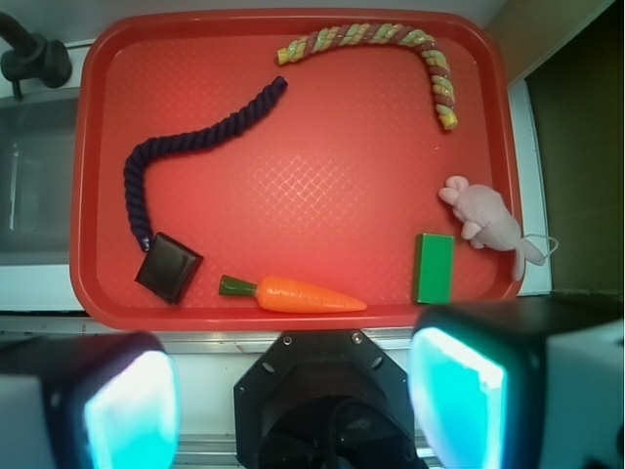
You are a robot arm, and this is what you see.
Operator: Work out how far the point at x=112, y=272 is from the camera's viewpoint.
Robot: 10.6 inches.
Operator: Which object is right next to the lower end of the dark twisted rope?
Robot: The black block
Operator: What's the depth of the carrot at x=299, y=292 in this frame?
Robot: 10.3 inches.
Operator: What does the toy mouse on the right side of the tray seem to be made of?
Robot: It seems to be made of soft plush fabric.
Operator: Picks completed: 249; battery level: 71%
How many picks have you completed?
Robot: I have completed 249 picks.
Operator: how far away is the point at x=437, y=163 from the camera in this shot
Robot: 11.2 inches.
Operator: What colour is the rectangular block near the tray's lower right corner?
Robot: The block is green.
